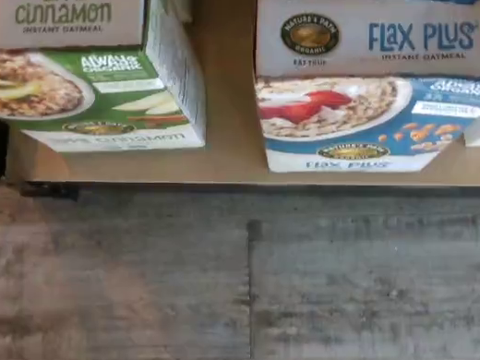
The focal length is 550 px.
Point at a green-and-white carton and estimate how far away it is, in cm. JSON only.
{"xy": [119, 99], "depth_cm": 33.4}
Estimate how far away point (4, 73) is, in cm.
29.4
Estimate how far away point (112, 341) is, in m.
0.538
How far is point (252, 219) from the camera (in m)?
0.543
